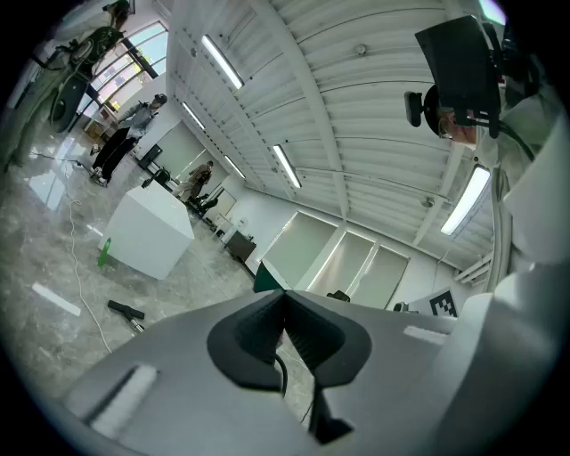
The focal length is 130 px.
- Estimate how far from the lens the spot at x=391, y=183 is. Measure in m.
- 1.699 m
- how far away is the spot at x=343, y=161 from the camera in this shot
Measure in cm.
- 209.8 cm
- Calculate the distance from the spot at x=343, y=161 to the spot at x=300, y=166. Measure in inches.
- 44.3 in
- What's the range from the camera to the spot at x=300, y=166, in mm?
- 2981 mm
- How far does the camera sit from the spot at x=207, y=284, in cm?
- 164.2 cm
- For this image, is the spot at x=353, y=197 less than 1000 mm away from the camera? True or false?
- false
